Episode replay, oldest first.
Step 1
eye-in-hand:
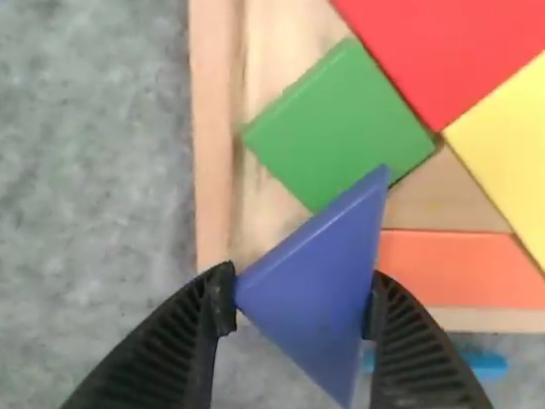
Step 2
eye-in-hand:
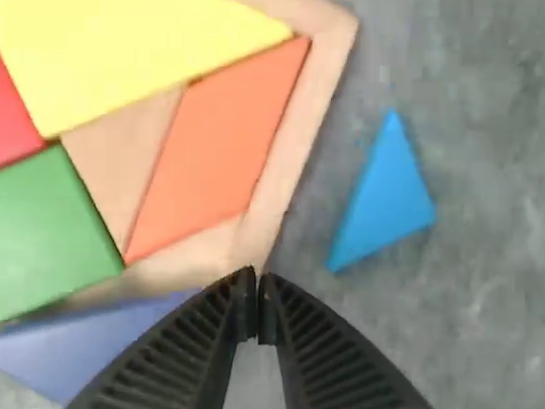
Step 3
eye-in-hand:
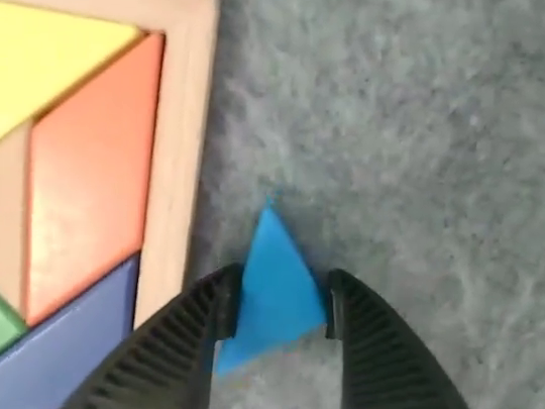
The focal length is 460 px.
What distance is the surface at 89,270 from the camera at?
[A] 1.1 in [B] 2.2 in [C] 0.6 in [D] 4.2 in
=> [D] 4.2 in
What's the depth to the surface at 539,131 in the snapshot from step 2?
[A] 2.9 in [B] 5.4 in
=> [B] 5.4 in
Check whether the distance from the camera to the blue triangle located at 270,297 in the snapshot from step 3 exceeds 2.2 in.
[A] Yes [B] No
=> [A] Yes
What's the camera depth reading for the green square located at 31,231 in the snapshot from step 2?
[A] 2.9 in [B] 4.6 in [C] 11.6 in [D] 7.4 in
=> [B] 4.6 in
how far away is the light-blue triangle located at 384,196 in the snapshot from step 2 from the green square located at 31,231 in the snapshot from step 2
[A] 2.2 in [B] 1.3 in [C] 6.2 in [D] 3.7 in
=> [D] 3.7 in
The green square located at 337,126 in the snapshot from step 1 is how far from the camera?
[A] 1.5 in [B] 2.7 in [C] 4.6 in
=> [C] 4.6 in
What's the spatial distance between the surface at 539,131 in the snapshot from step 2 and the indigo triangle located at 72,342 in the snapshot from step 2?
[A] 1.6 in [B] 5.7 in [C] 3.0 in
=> [B] 5.7 in
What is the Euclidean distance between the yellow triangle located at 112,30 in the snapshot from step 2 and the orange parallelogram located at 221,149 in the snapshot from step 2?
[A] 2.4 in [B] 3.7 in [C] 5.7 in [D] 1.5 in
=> [D] 1.5 in
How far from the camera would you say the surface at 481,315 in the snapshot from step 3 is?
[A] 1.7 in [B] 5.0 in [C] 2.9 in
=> [B] 5.0 in
